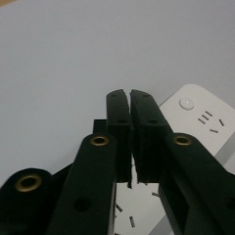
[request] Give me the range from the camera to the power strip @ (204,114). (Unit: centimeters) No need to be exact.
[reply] 21 cm.
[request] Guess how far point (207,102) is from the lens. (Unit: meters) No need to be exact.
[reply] The depth is 0.22 m.
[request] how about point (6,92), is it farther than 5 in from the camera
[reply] yes
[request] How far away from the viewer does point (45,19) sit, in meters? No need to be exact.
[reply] 0.34 m or so.
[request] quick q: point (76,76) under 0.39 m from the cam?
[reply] yes
